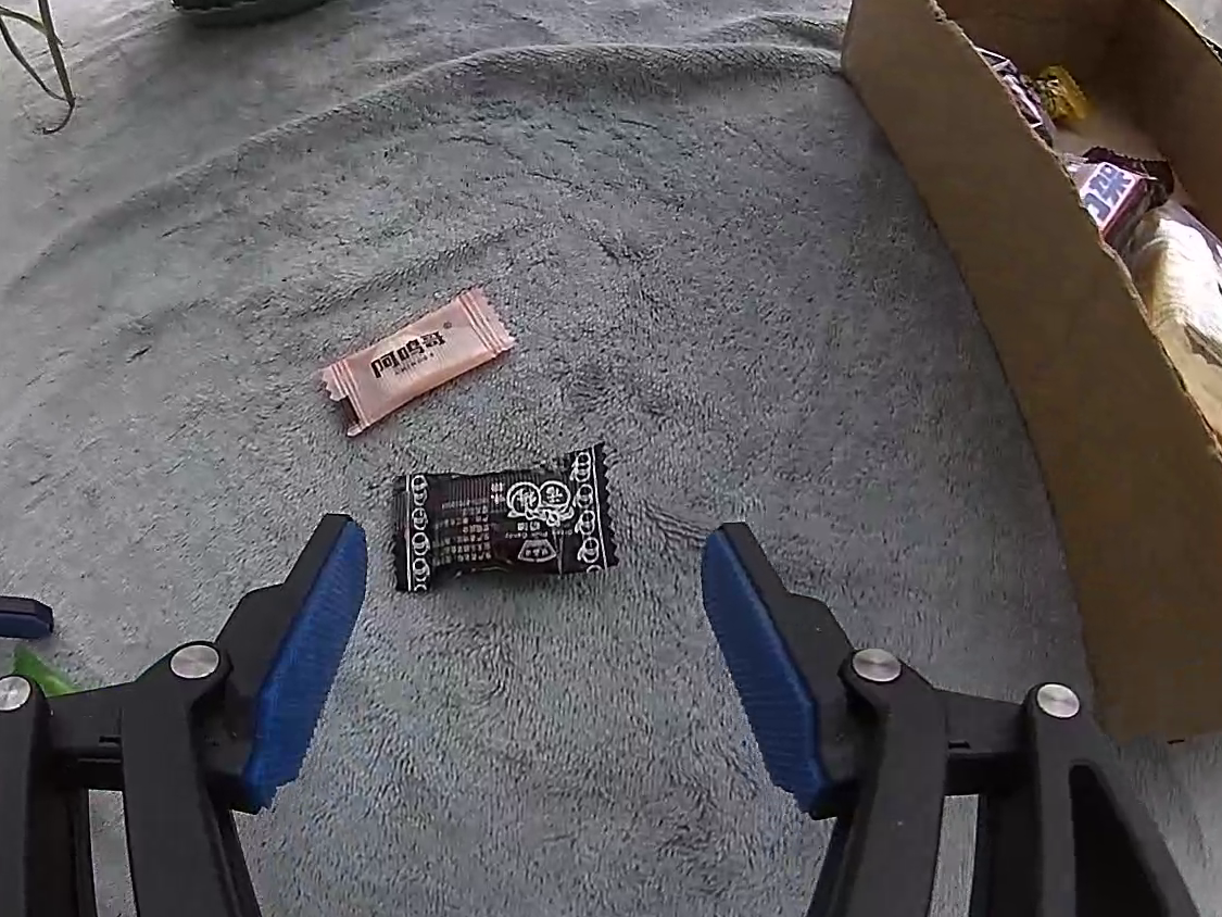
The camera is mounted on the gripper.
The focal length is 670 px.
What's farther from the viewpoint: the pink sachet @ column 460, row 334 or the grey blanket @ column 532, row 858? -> The more distant is the pink sachet.
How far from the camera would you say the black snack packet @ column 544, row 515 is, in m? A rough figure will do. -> Close to 0.14 metres.
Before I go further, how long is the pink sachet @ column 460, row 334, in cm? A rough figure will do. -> 5 centimetres, roughly.
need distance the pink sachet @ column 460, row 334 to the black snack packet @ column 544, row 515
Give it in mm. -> The distance is about 55 millimetres.
